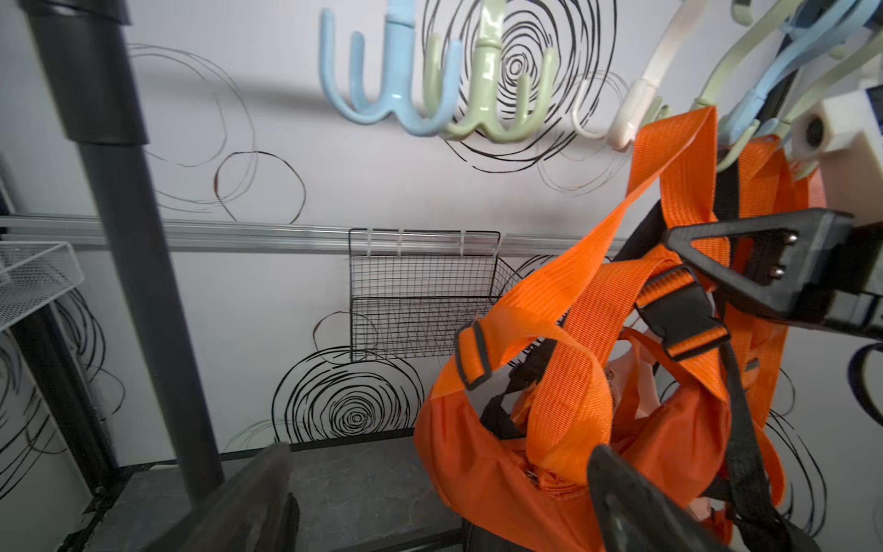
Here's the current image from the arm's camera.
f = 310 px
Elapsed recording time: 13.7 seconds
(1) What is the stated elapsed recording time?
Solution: The stated elapsed recording time is 13.7 seconds.
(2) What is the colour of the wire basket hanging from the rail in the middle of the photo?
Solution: Black
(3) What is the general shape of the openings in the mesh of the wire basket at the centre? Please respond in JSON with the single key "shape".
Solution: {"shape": "rectangular"}
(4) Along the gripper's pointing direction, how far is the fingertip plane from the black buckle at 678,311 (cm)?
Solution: 12.5
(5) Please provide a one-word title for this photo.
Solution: Storage
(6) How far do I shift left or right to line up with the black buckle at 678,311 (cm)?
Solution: right 17.2
